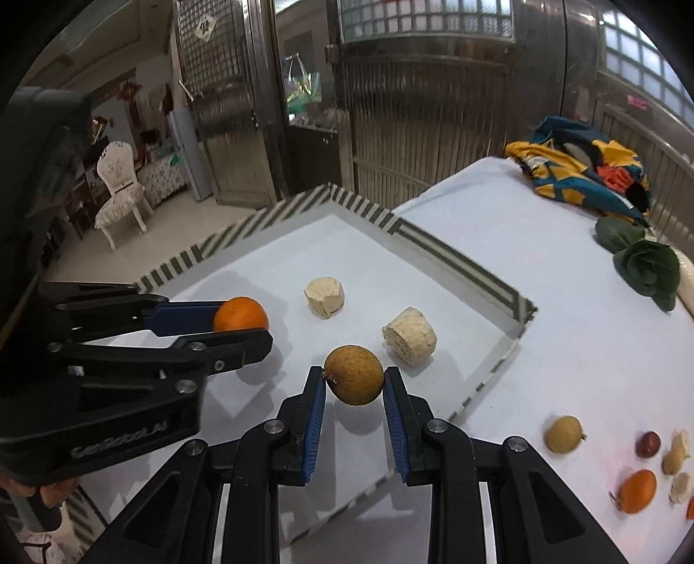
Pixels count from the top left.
| 3D distance between point x=457, y=164 and point x=527, y=367 | 70.0 centimetres |
| depth order point x=457, y=164 vs point x=294, y=192 - farther | point x=294, y=192 |
| camera-to-point x=527, y=367 distance | 14.9 centimetres |
| point x=410, y=516 depth (from camera) | 10.3 centimetres |
